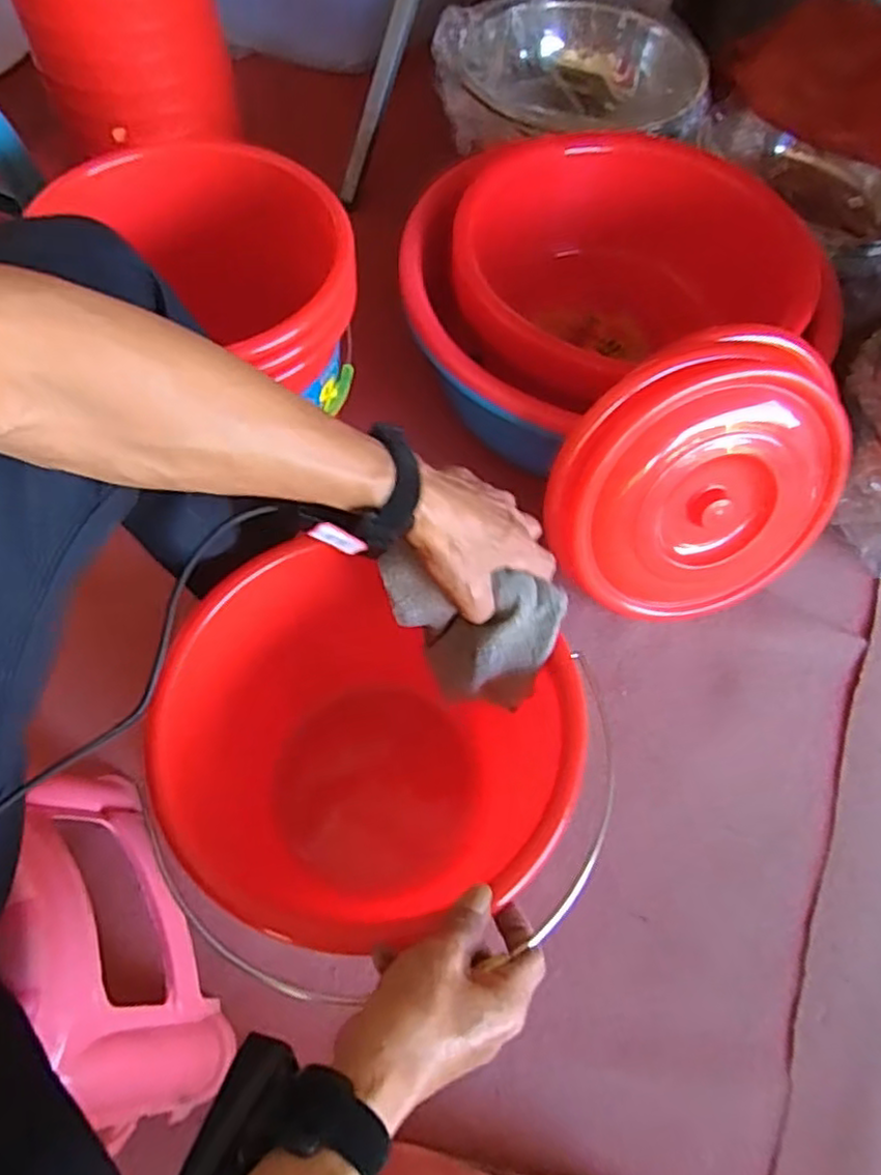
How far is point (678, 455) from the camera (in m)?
0.72
